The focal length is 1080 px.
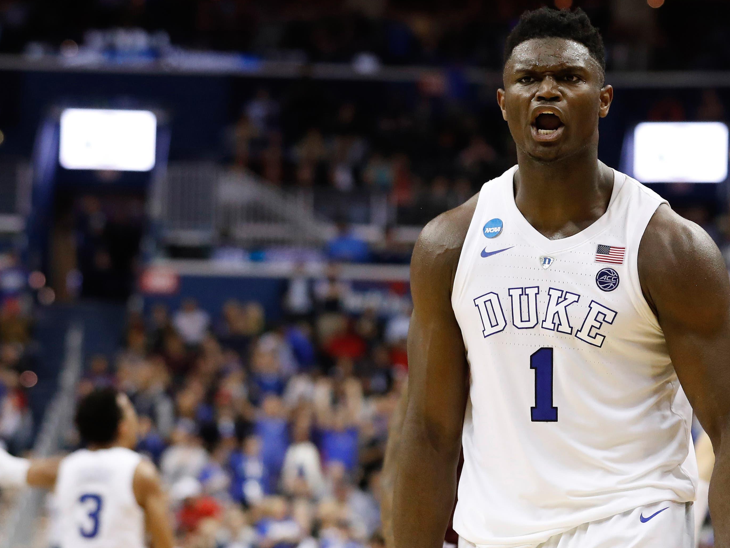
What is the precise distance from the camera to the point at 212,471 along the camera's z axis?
465 inches

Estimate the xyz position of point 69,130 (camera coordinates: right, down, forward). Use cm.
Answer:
(-592, -287, 2148)

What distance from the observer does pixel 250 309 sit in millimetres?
16242

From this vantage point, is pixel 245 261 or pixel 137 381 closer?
pixel 137 381

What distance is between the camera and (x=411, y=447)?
3120 mm

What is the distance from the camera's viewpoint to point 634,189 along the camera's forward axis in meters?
2.98

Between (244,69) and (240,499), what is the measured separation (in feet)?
39.3

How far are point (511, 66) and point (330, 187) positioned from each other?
1611 centimetres

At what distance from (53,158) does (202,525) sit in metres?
12.7

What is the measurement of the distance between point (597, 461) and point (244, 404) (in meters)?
10.5

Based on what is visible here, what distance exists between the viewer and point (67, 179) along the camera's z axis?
21905mm

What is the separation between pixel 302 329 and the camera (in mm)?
15598

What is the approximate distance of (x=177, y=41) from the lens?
22.0m

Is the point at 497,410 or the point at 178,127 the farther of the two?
the point at 178,127

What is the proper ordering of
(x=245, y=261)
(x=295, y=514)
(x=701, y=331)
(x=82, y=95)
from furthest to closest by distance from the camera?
(x=82, y=95)
(x=245, y=261)
(x=295, y=514)
(x=701, y=331)

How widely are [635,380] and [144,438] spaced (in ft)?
34.7

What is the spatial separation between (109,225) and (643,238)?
19.5 meters

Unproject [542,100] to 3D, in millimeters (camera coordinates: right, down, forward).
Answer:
(465, -455, 2824)

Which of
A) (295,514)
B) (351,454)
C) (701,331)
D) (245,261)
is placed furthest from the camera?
(245,261)

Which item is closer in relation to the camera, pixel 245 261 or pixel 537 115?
pixel 537 115

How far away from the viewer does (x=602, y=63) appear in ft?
9.62

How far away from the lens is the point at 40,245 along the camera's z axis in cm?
2053

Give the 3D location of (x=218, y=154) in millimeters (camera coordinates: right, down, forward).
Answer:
(-2963, -2419, 21796)
